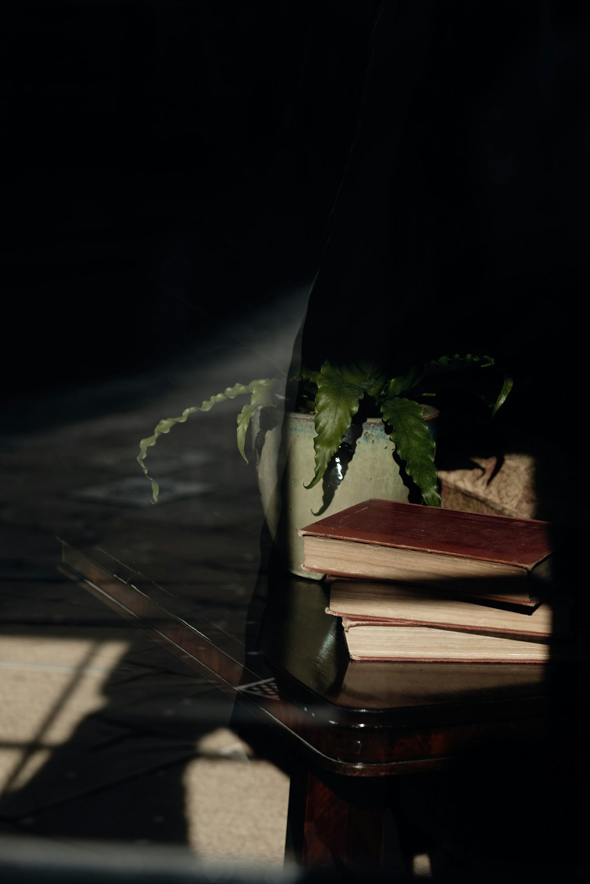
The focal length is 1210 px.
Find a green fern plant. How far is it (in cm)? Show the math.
Location: (344, 404)
Edges: (140, 444), (503, 401)
Size in the image = sqrt((503 - 140)**2 + (444 - 401)**2) = 366 px
Physical size ~ 31.4 cm
Distance from the camera = focal length * physical size / size in the image = 1210 * 31.4 / 366 = 103.8 cm
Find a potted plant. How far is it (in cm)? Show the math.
Location: (338, 436)
Edges: (153, 490), (508, 389)
Size in the image = sqrt((508 - 153)**2 + (490 - 389)**2) = 369 px
Physical size ~ 32.3 cm
Distance from the camera = focal length * physical size / size in the image = 1210 * 32.3 / 369 = 105.9 cm
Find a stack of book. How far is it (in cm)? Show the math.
Location: (439, 583)
Edges: (304, 554), (570, 613)
Size in the image = sqrt((570 - 304)**2 + (613 - 554)**2) = 272 px
Physical size ~ 19.9 cm
Distance from the camera = focal length * physical size / size in the image = 1210 * 19.9 / 272 = 88.5 cm
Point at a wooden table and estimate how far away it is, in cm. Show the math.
Location: (325, 696)
Edges: (60, 569), (527, 752)
Size in the image = sqrt((527 - 60)**2 + (752 - 569)**2) = 502 px
Physical size ~ 36.1 cm
Distance from the camera = focal length * physical size / size in the image = 1210 * 36.1 / 502 = 87.0 cm
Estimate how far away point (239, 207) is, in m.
1.220
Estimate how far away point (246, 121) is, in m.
1.242
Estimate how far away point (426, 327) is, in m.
1.217
